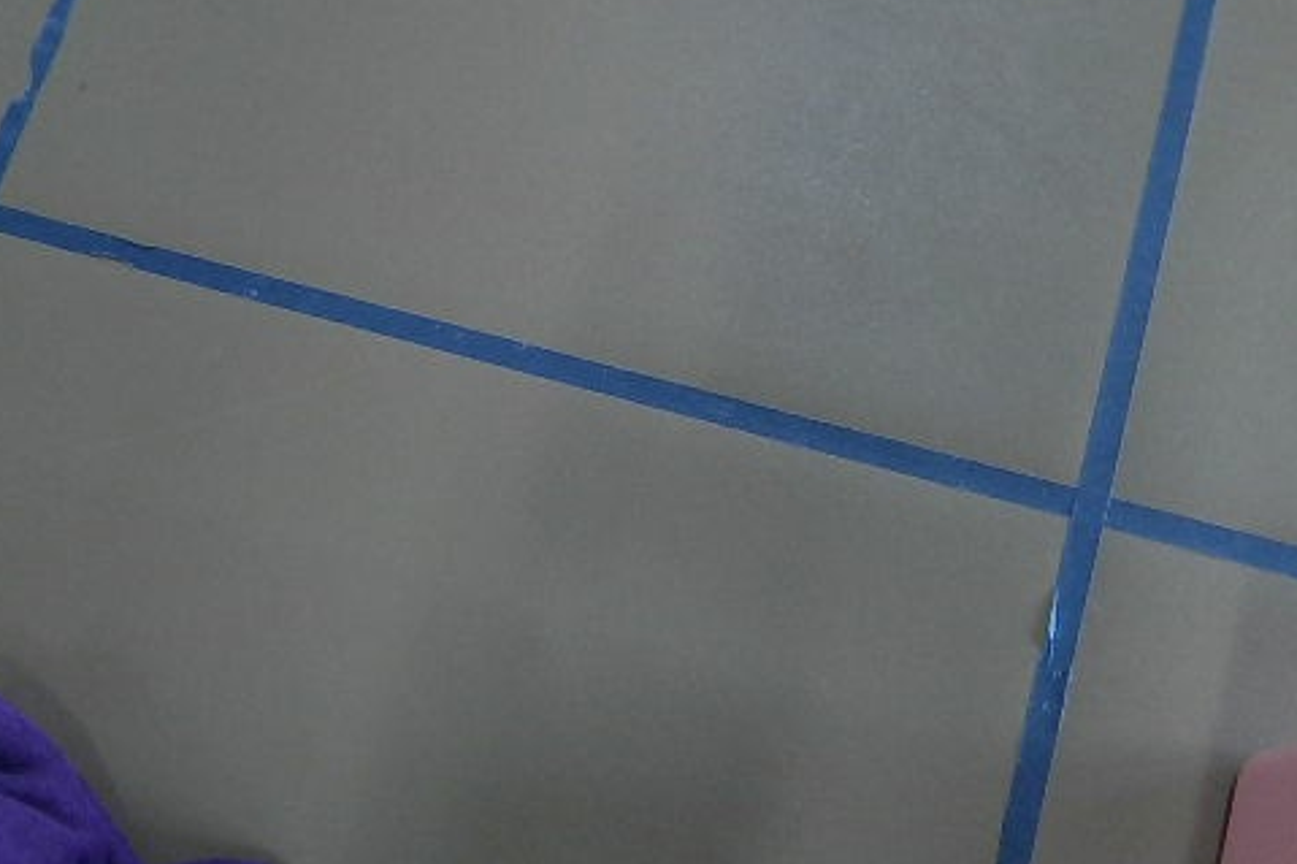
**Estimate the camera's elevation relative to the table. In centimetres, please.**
40.1

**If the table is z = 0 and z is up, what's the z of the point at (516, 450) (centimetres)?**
0.0

